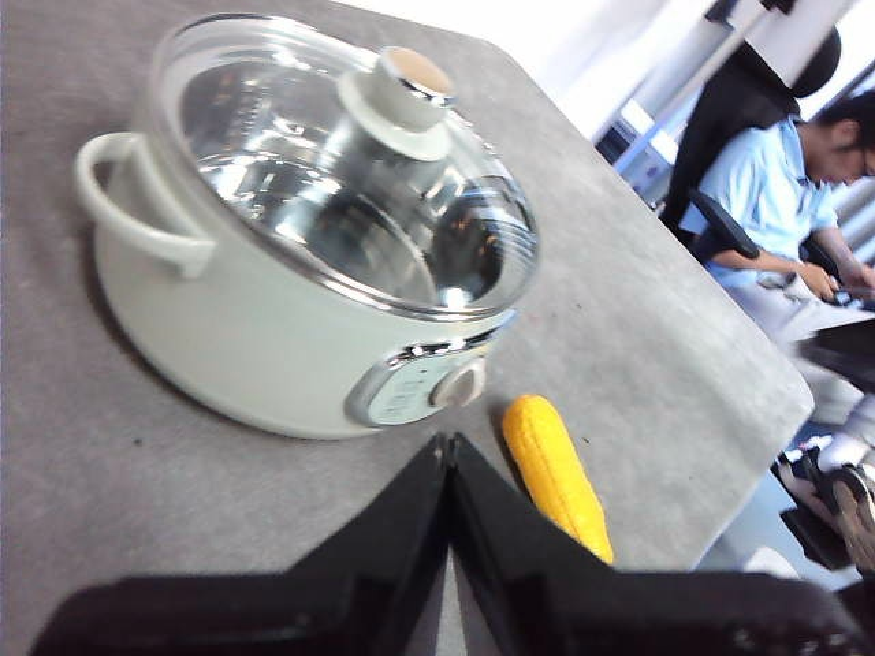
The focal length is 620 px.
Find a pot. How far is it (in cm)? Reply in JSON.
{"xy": [311, 171], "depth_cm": 45.7}
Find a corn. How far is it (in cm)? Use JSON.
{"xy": [536, 433], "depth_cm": 45.5}
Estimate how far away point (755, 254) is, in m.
1.283
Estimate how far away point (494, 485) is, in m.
0.104
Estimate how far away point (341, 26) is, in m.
0.802
